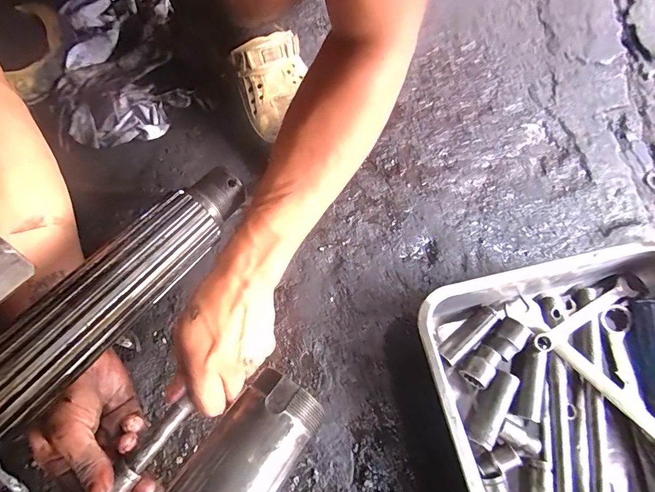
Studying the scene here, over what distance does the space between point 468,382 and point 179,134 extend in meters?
0.490

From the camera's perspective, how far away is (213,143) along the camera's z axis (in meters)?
0.517

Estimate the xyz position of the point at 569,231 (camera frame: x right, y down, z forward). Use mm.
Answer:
(299, -17, 469)

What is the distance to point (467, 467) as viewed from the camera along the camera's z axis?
0.320m

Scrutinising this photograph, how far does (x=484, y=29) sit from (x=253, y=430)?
65.4 centimetres

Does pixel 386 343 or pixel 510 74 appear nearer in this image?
pixel 386 343

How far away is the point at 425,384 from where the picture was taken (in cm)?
39.7

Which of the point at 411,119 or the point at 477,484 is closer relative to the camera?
the point at 477,484

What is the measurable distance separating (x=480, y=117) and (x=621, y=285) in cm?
27.3

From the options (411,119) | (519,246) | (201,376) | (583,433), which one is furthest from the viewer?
(411,119)

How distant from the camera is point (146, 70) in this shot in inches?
21.76

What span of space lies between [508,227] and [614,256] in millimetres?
114

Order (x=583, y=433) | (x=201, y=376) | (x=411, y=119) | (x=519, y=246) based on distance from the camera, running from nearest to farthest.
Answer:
1. (x=201, y=376)
2. (x=583, y=433)
3. (x=519, y=246)
4. (x=411, y=119)

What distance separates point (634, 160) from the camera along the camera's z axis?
1.665 ft

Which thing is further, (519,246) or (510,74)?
(510,74)

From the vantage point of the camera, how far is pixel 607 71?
0.549m

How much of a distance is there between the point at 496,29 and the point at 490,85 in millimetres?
109

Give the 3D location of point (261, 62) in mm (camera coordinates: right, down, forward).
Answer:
(-83, -226, 452)

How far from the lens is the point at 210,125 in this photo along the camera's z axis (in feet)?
1.732

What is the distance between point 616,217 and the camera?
47.4 centimetres

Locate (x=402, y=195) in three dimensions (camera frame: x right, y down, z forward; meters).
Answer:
(0.098, -0.066, 0.489)

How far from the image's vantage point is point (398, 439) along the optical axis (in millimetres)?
378

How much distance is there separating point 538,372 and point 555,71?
434mm
